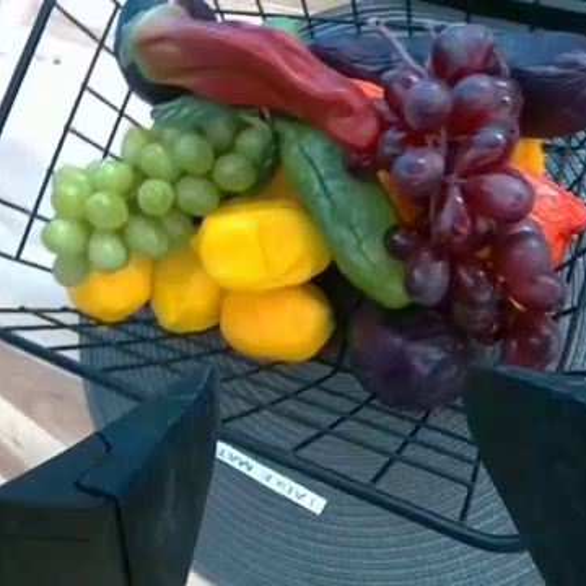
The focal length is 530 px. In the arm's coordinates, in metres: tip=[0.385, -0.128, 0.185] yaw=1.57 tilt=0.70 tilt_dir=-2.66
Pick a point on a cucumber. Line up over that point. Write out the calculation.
Cucumber: pixel (337, 207)
Where the gripper would land: (438, 409)
Error right in the picture ≈ -0.032 m
Error up in the picture ≈ 0.085 m
Picture right, in the arm's axes = (cos(yaw), sin(yaw)) = (cos(1.57), sin(1.57)) = (0.001, 1.000)
Picture up, in the arm's axes = (-sin(yaw), cos(yaw)) = (-1.000, 0.001)
Move = error right × picture right + error up × picture up = -0.032 × (0.001, 1.000) + 0.085 × (-1.000, 0.001) = (-0.085, -0.032) m
Goal = tip + move = (0.385, -0.128) + (-0.085, -0.032) = (0.300, -0.160) m
Length of the move = √((-0.085)² + (-0.032)²) = 0.091 m
Lined up before the move (within 0.02 m)? 0.091 ≥ 0.02, so no
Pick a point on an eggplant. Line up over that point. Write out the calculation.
Eggplant: pixel (560, 80)
Where the gripper would land: (438, 409)
Error right in the picture ≈ 0.063 m
Error up in the picture ≈ 0.130 m
Picture right, in the arm's axes = (cos(yaw), sin(yaw)) = (cos(1.57), sin(1.57)) = (0.001, 1.000)
Picture up, in the arm's axes = (-sin(yaw), cos(yaw)) = (-1.000, 0.001)
Move = error right × picture right + error up × picture up = 0.063 × (0.001, 1.000) + 0.130 × (-1.000, 0.001) = (-0.130, 0.063) m
Goal = tip + move = (0.385, -0.128) + (-0.130, 0.063) = (0.255, -0.065) m
Length of the move = √((-0.130)² + 0.063²) = 0.144 m
Lined up before the move (within 0.02 m)? 0.144 ≥ 0.02, so no
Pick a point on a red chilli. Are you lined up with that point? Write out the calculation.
Red chilli: pixel (251, 65)
Where the gripper would land: (438, 409)
Error right in the picture ≈ -0.054 m
Error up in the picture ≈ 0.133 m
Picture right, in the arm's axes = (cos(yaw), sin(yaw)) = (cos(1.57), sin(1.57)) = (0.001, 1.000)
Picture up, in the arm's axes = (-sin(yaw), cos(yaw)) = (-1.000, 0.001)
Move = error right × picture right + error up × picture up = -0.054 × (0.001, 1.000) + 0.133 × (-1.000, 0.001) = (-0.133, -0.054) m
Goal = tip + move = (0.385, -0.128) + (-0.133, -0.054) = (0.252, -0.182) m
Length of the move = √((-0.133)² + (-0.054)²) = 0.144 m
Lined up (within 0.02 m)? 0.144 ≥ 0.02, so no
